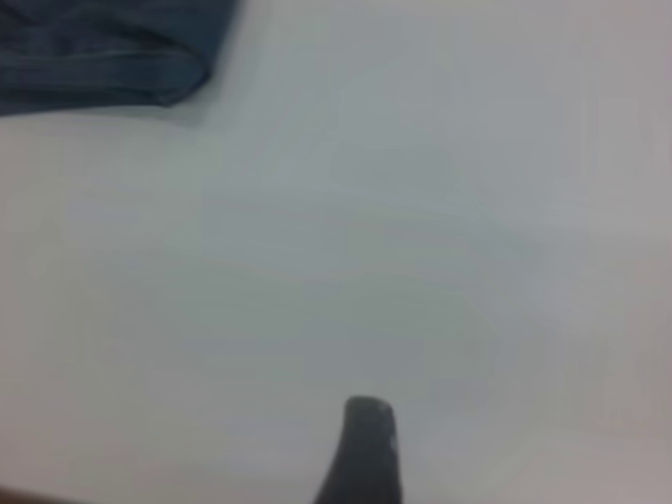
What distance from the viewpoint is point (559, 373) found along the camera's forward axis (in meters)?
0.469

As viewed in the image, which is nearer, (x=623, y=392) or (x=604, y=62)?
(x=623, y=392)

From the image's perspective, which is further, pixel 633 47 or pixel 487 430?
pixel 633 47

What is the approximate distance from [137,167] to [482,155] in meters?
0.245

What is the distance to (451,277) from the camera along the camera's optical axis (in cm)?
49.8

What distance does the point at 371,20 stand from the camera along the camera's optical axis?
0.613 meters

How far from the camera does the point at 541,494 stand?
0.435 meters

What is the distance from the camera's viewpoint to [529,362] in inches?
18.59

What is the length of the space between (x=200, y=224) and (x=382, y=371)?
0.158 m

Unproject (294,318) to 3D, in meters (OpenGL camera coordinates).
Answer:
(-0.026, -0.042, -0.482)

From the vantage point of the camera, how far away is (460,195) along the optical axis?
530 mm

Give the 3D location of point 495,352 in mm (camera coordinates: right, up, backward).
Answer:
(97, -62, -474)

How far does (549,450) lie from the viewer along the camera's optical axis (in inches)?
17.58

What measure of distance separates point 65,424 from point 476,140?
13.17 inches

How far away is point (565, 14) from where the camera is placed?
0.620 metres

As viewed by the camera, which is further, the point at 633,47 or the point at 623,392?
the point at 633,47

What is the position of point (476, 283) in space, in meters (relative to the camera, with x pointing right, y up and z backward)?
(0.090, -0.020, -0.497)

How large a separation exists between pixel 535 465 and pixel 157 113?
0.352 m

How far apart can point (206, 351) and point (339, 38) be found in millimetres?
278

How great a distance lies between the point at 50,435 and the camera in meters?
0.444

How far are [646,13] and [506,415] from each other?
14.32 inches
